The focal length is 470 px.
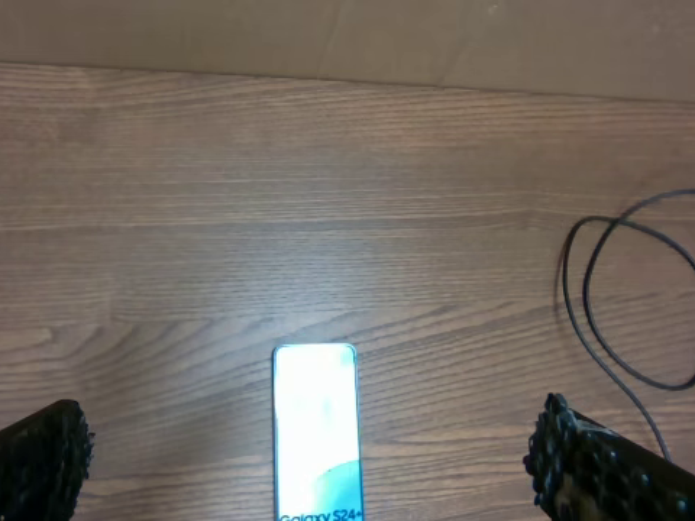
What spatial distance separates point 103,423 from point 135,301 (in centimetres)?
10.3

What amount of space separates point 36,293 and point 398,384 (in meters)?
0.331

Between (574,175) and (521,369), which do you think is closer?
(521,369)

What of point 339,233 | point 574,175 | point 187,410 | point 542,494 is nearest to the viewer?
point 542,494

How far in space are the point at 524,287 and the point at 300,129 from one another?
29.3cm

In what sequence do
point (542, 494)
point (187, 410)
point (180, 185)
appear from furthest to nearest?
point (180, 185) > point (187, 410) > point (542, 494)

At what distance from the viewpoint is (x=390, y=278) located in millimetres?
476

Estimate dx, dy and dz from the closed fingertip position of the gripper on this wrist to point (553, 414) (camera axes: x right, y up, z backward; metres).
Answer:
(0.049, 0.003, -0.003)

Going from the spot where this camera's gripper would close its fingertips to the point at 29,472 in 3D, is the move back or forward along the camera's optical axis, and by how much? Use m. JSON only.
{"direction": "back", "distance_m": 0.021}

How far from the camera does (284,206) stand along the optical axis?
464 millimetres

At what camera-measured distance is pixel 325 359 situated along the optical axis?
1.403ft

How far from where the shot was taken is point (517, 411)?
18.83 inches

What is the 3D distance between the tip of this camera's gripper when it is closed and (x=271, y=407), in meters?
0.336

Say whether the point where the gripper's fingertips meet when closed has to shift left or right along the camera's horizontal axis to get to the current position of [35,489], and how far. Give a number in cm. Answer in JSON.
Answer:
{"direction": "left", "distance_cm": 4.6}

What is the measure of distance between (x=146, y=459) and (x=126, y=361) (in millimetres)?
82

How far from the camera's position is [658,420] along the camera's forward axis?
1.713 ft

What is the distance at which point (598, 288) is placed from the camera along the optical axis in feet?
1.789

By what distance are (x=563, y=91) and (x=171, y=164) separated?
1.587 feet

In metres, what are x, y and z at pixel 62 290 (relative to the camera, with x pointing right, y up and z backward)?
(-0.244, -0.025, -0.387)

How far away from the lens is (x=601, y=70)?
1.877 feet

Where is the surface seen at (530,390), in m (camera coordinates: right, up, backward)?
(0.185, -0.132, -0.488)

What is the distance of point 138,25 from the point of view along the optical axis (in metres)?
0.408

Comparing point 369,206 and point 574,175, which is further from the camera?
point 574,175

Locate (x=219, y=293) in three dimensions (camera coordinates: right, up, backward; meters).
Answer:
(-0.117, -0.030, -0.424)

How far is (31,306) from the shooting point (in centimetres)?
37.7

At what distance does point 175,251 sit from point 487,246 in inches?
12.67

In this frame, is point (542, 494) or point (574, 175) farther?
point (574, 175)
